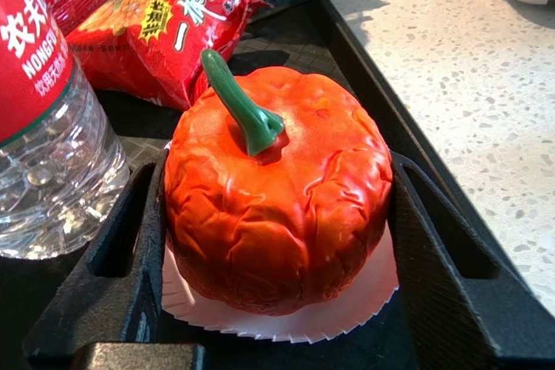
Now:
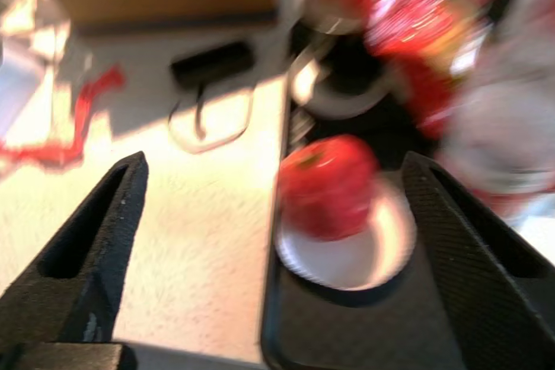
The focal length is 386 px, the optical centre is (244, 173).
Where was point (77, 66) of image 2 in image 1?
out of view
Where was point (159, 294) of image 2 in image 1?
out of view
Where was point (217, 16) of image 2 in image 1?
out of view
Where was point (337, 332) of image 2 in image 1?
out of view
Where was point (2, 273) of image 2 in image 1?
out of view
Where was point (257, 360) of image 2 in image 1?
out of view
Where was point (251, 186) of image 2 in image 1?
out of view
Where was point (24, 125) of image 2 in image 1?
out of view
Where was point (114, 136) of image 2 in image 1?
out of view
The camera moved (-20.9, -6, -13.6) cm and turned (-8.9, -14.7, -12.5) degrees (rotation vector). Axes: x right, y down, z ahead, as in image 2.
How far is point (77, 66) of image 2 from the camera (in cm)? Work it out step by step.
Match in image 1: out of view, so can't triangulate
Estimated depth: about 50.5 cm
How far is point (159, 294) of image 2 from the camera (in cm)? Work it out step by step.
Match in image 1: out of view, so can't triangulate
Estimated depth: about 33.7 cm
